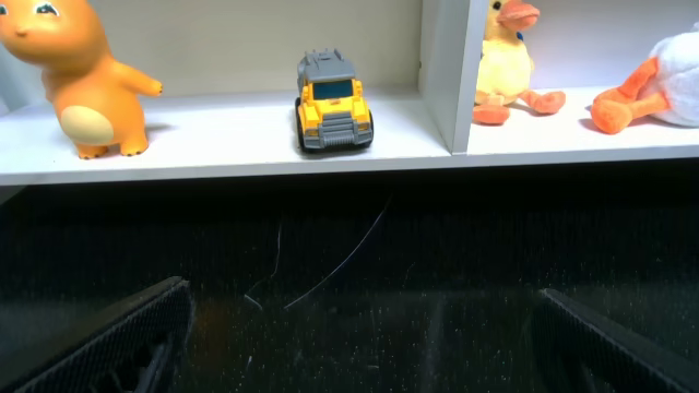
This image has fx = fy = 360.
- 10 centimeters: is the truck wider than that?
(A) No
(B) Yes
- A
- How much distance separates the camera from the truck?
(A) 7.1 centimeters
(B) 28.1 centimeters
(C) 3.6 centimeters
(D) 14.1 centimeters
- B
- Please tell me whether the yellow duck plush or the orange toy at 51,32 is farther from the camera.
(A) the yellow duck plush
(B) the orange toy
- A
